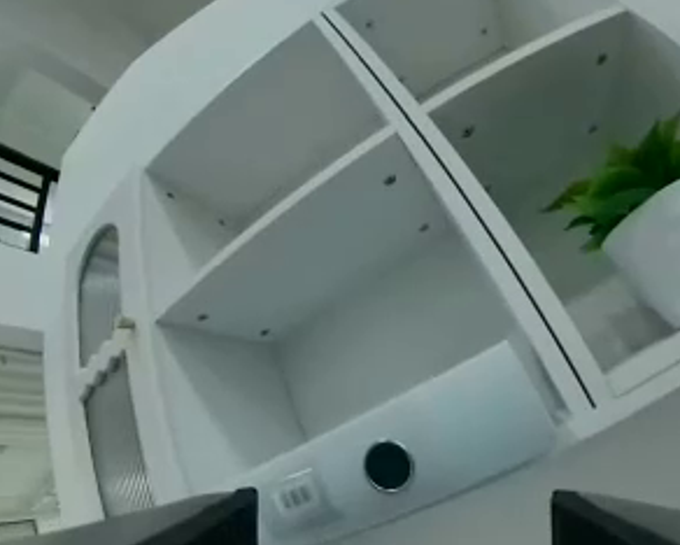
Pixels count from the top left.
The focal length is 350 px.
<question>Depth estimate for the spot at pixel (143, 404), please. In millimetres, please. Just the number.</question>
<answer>416</answer>
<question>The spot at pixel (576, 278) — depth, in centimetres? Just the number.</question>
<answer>43.1</answer>
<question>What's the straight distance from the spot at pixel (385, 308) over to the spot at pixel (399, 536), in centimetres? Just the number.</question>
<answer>36.4</answer>
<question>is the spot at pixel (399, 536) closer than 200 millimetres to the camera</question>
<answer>no</answer>
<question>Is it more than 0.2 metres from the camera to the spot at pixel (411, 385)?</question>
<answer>yes</answer>
